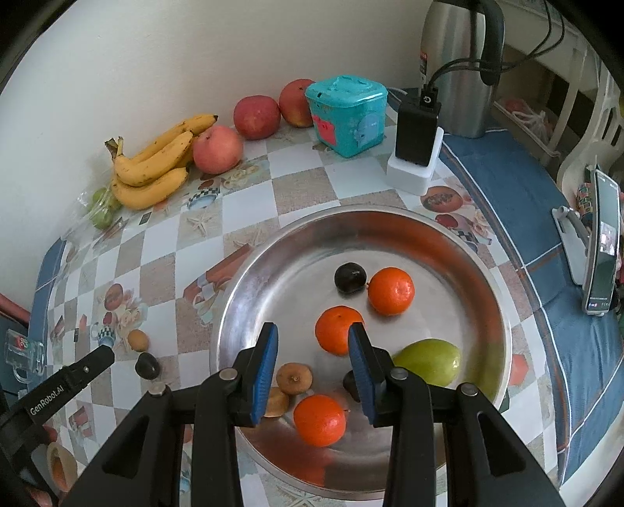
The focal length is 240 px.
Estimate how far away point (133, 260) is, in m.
0.270
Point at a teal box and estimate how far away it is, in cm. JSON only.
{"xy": [347, 106], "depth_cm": 20.4}
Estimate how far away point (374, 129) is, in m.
0.247
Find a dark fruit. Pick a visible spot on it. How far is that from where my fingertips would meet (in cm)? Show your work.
Where the fingertips would meet: at (312, 334), depth ≈ 12.9 cm
Dark fruit: at (350, 277), depth ≈ 18.7 cm
Forward = object depth - fingertip depth = 18.7 - 12.9 = 5.8 cm
Right of the fingertips ≈ 3.0 cm
Down from the fingertips ≈ -3.0 cm
Straight-line distance = √(forward² + right² + down²) = √(5.8² + 3.0² + (-3.0)²) = 7.2 cm
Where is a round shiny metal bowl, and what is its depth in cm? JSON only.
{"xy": [284, 284], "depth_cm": 21.1}
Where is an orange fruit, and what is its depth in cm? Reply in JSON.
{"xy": [319, 418], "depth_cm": 13.4}
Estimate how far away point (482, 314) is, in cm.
15.4
